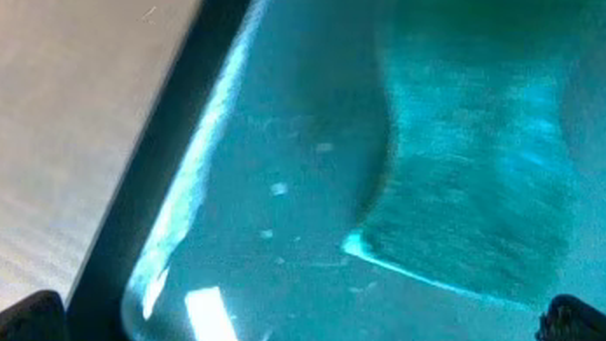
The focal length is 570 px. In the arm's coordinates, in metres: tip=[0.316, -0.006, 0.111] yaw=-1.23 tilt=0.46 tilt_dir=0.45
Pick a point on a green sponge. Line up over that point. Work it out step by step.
Green sponge: pixel (475, 140)
Spot straight below the gripper: (318, 215)
Gap right in the picture ≈ 0.051 m
Gap up in the picture ≈ 0.030 m
Picture right, in the arm's axes = (cos(yaw), sin(yaw)) = (cos(-1.23), sin(-1.23)) = (0.334, -0.942)
Picture up, in the arm's axes = (-sin(yaw), cos(yaw)) = (0.942, 0.334)
Move = gap right × picture right + gap up × picture up = 0.051 × (0.334, -0.942) + 0.030 × (0.942, 0.334) = (0.045, -0.038) m
Goal = tip + move = (0.316, -0.006) + (0.045, -0.038) = (0.361, -0.044) m
Distance to move = √(0.045² + (-0.038)²) = 0.059 m
Already lined up (within 0.02 m)? 0.059 ≥ 0.02, so no
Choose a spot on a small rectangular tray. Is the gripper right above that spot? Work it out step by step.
Small rectangular tray: pixel (264, 243)
Spot straight below the gripper: (318, 215)
Gap right in the picture ≈ -0.020 m
Gap up in the picture ≈ -0.011 m
Picture right, in the arm's axes = (cos(yaw), sin(yaw)) = (cos(-1.23), sin(-1.23)) = (0.334, -0.942)
Picture up, in the arm's axes = (-sin(yaw), cos(yaw)) = (0.942, 0.334)
Move = gap right × picture right + gap up × picture up = -0.020 × (0.334, -0.942) + (-0.011) × (0.942, 0.334) = (-0.017, 0.015) m
Goal = tip + move = (0.316, -0.006) + (-0.017, 0.015) = (0.299, 0.009) m
Distance to move = √((-0.017)² + 0.015²) = 0.023 m
Lined up (within 0.02 m)? 0.023 ≥ 0.02, so no
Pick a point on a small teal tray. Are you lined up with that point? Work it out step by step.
Small teal tray: pixel (264, 186)
Spot straight below the gripper: (318, 215)
Gap right in the picture ≈ -0.020 m
Gap up in the picture ≈ 0.011 m
Picture right, in the arm's axes = (cos(yaw), sin(yaw)) = (cos(-1.23), sin(-1.23)) = (0.334, -0.942)
Picture up, in the arm's axes = (-sin(yaw), cos(yaw)) = (0.942, 0.334)
Move = gap right × picture right + gap up × picture up = -0.020 × (0.334, -0.942) + 0.011 × (0.942, 0.334) = (0.004, 0.023) m
Goal = tip + move = (0.316, -0.006) + (0.004, 0.023) = (0.320, 0.017) m
Distance to move = √(0.004² + 0.023²) = 0.023 m
Lined up (within 0.02 m)? 0.023 ≥ 0.02, so no
